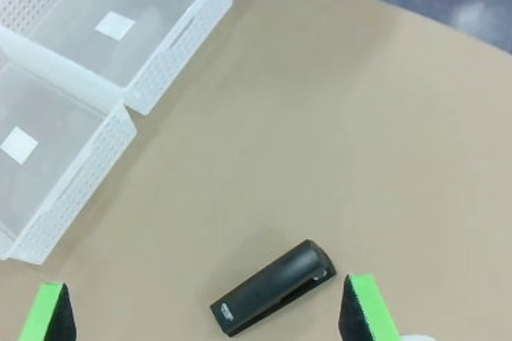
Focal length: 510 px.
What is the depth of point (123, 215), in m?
0.549
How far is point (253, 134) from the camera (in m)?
0.551
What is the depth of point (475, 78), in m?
0.510
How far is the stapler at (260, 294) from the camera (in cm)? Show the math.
True size ~ 11.5 cm
Edges: (217, 321), (326, 254)
Size in pixels = sqrt((326 - 217)**2 + (321 - 254)**2) = 128 px
Depth = focal length * true size / size in pixels = 510 * 11.5 / 128 = 45.8 cm
